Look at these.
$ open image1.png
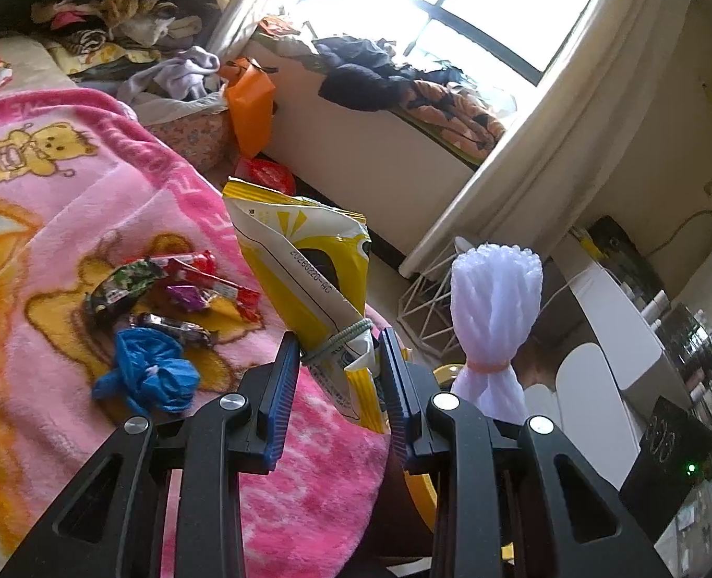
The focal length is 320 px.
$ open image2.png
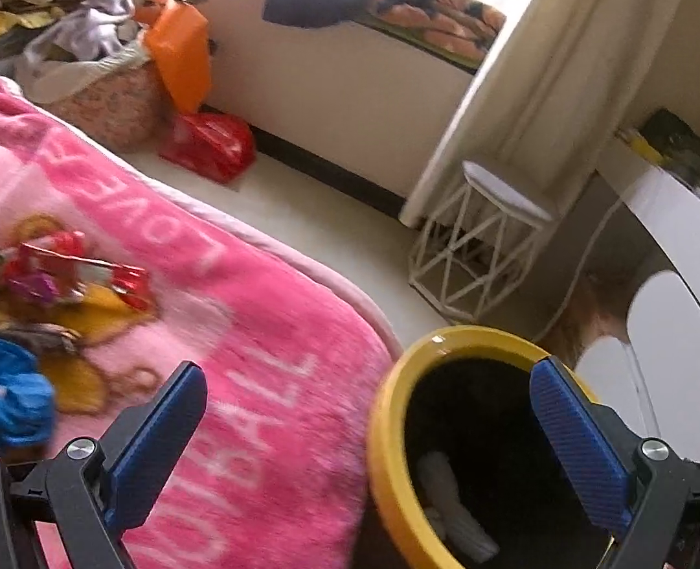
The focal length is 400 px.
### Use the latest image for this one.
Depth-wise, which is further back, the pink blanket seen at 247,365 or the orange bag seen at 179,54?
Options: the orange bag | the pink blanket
the orange bag

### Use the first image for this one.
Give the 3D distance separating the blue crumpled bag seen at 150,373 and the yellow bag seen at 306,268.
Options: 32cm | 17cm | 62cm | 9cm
17cm

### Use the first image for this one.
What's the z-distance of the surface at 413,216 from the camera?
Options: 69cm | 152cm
152cm

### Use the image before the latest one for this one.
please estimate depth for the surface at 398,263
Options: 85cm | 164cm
164cm

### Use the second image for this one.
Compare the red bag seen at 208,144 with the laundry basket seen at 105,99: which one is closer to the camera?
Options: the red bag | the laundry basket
the laundry basket

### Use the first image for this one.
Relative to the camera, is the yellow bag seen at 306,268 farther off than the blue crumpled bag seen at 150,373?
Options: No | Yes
No

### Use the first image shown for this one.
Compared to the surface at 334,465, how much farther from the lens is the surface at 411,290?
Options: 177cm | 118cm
118cm

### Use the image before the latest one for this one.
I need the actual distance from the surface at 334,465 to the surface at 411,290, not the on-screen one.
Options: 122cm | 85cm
122cm

